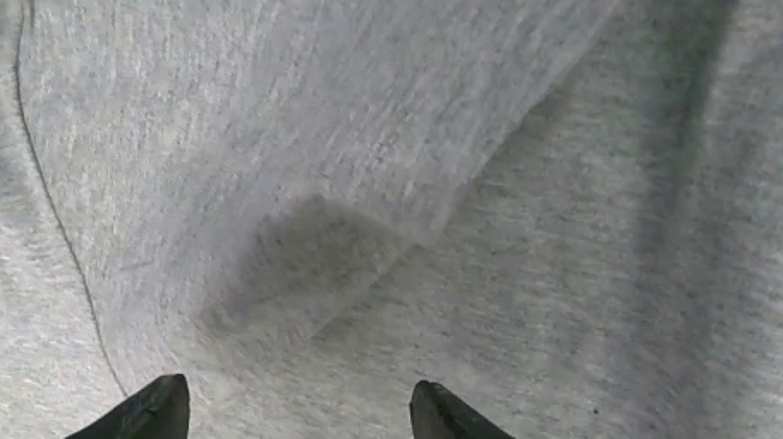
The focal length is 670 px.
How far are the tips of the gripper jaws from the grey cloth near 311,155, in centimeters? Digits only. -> 6.0
